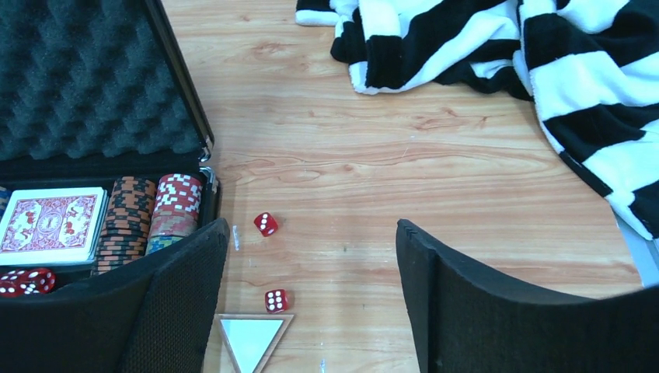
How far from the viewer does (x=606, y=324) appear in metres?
0.042

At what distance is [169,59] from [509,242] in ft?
1.102

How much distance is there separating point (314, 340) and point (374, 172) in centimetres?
17.4

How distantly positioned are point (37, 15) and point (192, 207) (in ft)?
0.567

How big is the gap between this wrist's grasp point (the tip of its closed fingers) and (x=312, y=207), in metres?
0.193

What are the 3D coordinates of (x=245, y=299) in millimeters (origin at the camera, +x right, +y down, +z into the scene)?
(-74, 105, 303)

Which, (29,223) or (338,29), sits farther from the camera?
(338,29)

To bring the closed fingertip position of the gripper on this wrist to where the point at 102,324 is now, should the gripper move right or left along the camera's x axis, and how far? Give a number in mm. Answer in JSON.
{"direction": "left", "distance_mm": 38}

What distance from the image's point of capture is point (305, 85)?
0.413 m

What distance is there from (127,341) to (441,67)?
1.303 feet

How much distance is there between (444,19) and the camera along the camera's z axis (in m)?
0.394

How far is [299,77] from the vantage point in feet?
1.377

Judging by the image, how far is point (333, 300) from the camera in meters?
0.301

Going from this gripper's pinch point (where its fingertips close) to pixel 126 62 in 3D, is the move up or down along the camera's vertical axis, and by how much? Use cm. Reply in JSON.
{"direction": "up", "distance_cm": 11.3}

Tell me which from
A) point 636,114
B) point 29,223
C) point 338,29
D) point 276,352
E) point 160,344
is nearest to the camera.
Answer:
point 160,344

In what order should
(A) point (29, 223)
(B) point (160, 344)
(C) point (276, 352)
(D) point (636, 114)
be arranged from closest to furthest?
(B) point (160, 344) → (C) point (276, 352) → (A) point (29, 223) → (D) point (636, 114)

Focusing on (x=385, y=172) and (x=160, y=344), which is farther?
(x=385, y=172)

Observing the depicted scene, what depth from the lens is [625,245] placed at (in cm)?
31.6

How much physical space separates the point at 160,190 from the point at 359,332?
21.9 cm

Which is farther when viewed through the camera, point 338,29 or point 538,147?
point 338,29

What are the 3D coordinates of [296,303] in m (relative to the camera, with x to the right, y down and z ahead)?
(-0.027, 0.107, 0.301)

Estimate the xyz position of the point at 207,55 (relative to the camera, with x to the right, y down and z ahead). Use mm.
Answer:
(-158, -171, 441)

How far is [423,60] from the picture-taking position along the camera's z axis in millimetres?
381

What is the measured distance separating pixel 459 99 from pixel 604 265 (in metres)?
0.222

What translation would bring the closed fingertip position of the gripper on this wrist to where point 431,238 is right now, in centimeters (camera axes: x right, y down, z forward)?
(4.4, 0.0, -2.8)

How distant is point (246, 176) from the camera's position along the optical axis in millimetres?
360

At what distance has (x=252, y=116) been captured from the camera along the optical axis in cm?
39.5
